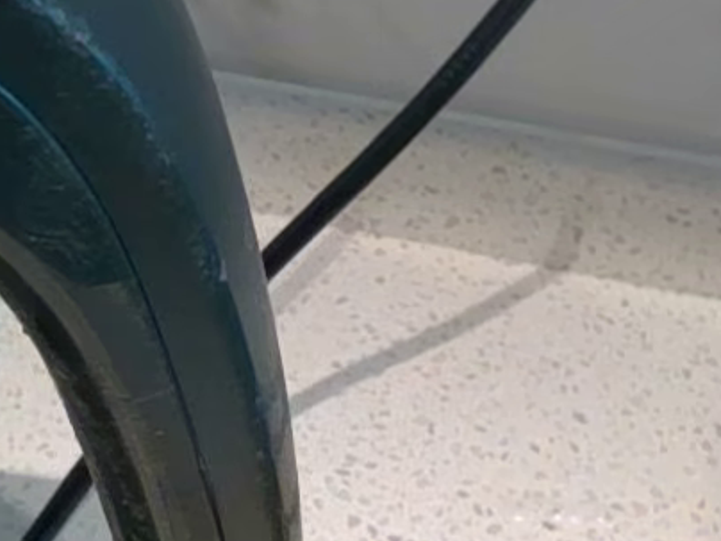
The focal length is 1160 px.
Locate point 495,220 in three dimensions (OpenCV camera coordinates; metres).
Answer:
(0.041, -0.015, 0.370)

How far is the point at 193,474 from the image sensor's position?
11.0 cm

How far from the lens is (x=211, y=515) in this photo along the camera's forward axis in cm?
11.5

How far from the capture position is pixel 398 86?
34.6 cm

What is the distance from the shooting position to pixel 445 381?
14.29 inches

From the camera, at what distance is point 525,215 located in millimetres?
368

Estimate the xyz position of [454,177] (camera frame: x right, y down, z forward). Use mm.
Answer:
(28, -27, 364)

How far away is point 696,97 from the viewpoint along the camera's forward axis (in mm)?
337

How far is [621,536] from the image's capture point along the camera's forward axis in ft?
1.071

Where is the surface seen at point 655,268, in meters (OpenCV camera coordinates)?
(0.092, 0.000, 0.374)

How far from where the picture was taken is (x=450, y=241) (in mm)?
377

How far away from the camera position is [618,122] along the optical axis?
1.130 ft
